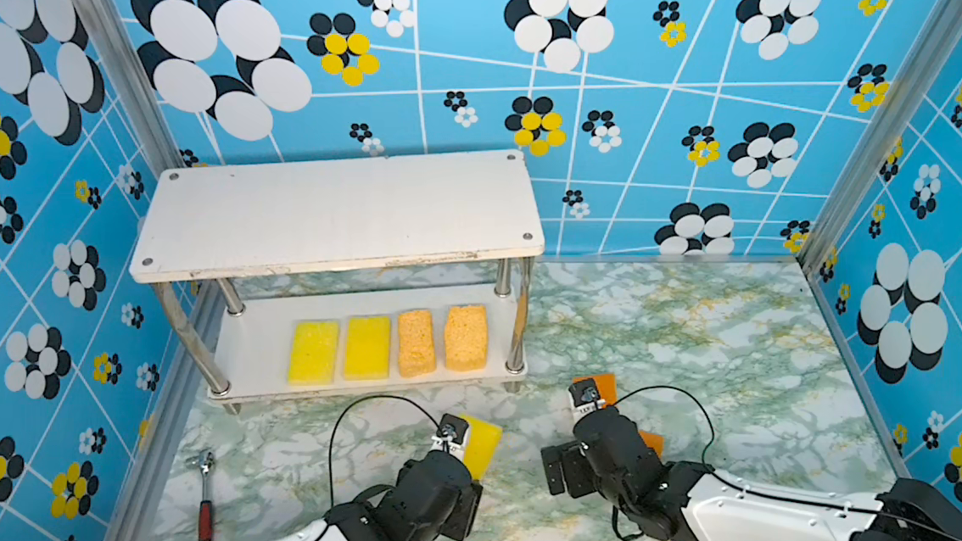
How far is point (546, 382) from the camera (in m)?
1.045
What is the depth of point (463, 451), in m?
0.773
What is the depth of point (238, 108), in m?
1.017
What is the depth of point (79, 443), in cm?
87.3
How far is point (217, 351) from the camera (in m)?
1.014
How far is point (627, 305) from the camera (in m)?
1.158
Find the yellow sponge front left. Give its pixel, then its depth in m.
(366, 337), 1.017 m
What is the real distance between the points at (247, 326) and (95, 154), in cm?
34.4
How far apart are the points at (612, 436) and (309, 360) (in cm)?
51.5
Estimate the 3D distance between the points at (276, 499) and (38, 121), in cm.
59.1
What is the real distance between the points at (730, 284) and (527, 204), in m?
0.568
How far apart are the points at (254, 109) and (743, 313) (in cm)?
92.6
